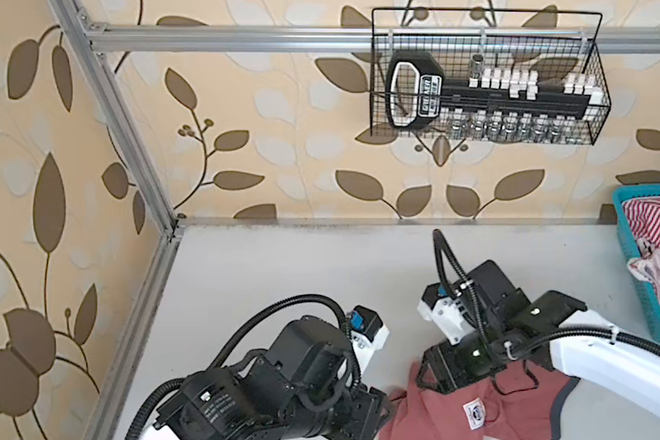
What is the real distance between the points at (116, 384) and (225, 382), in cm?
67.6
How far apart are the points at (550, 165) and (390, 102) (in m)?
0.43
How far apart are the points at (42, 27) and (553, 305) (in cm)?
86.6
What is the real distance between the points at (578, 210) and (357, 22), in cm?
60.4
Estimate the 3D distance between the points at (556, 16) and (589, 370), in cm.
62.0
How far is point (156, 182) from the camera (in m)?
1.18
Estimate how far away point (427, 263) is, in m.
0.76
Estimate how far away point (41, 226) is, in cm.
85.1
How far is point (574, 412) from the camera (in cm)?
95.2
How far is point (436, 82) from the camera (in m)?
0.83
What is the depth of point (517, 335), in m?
0.63
